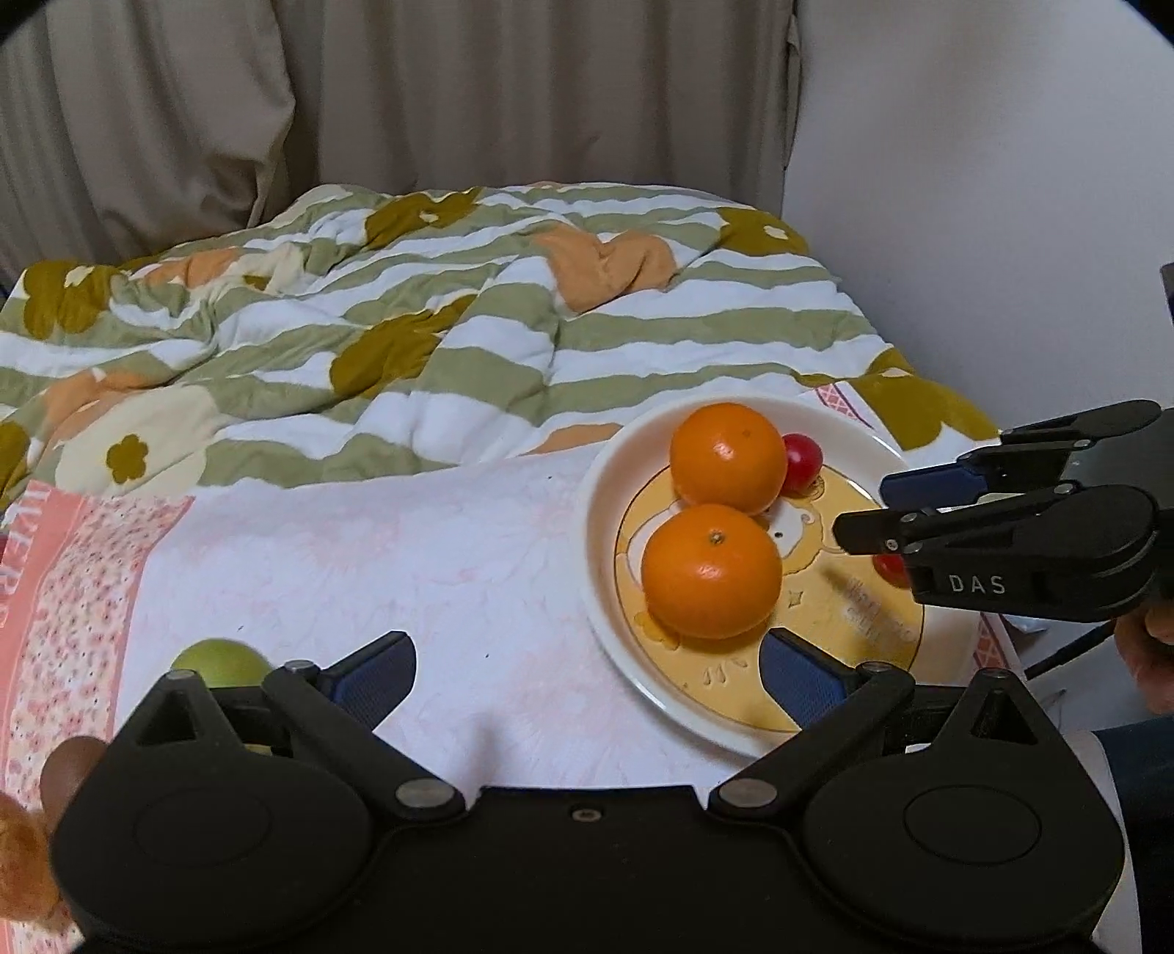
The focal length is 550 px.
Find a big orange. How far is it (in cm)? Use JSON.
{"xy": [711, 568], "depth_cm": 21.0}
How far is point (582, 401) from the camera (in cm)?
62.2
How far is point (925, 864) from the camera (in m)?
0.042
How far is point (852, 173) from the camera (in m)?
0.844
